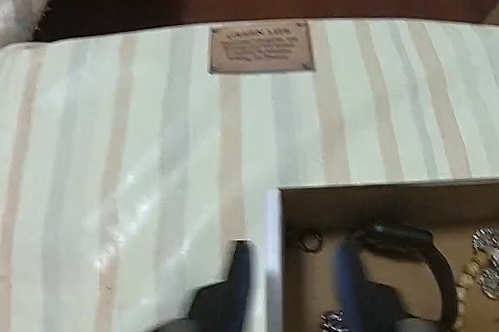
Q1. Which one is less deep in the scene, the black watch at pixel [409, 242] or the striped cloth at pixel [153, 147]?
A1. black watch

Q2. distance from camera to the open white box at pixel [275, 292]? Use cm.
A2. 15.2

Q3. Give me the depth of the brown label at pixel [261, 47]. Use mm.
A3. 290

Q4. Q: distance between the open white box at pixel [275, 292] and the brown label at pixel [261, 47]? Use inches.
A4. 7.5

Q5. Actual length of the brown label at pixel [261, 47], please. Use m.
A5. 0.076

